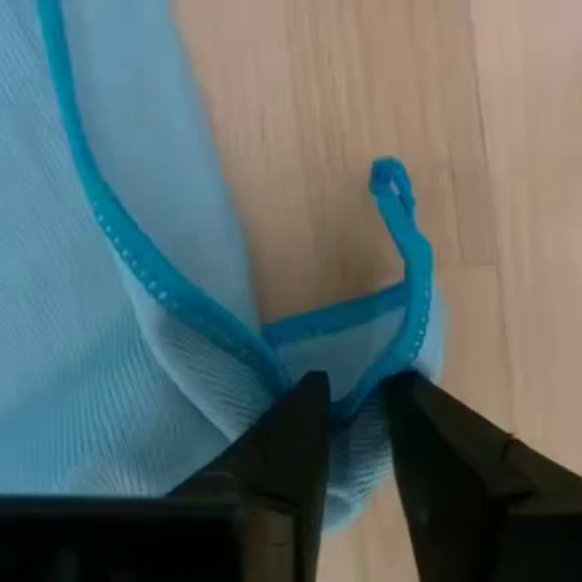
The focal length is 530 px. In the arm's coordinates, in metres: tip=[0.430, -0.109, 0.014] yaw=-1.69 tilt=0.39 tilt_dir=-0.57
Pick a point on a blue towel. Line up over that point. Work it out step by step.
Blue towel: at (33, 353)
Going straight down, the gripper lands at: (342, 380)
Offset right in the image ≈ -0.067 m
Offset up in the image ≈ 0.007 m
Image right, in the arm's axes = (cos(yaw), sin(yaw)) = (cos(-1.69), sin(-1.69)) = (-0.119, -0.993)
Image up, in the arm's axes = (-sin(yaw), cos(yaw)) = (0.993, -0.119)
Move = offset right × image right + offset up × image up = -0.067 × (-0.119, -0.993) + 0.007 × (0.993, -0.119) = (0.015, 0.066) m
Target = tip + move = (0.430, -0.109) + (0.015, 0.066) = (0.445, -0.043) m
Length of the move = √(0.015² + 0.066²) = 0.068 m
Already lined up (within 0.02 m)? 0.068 ≥ 0.02, so no
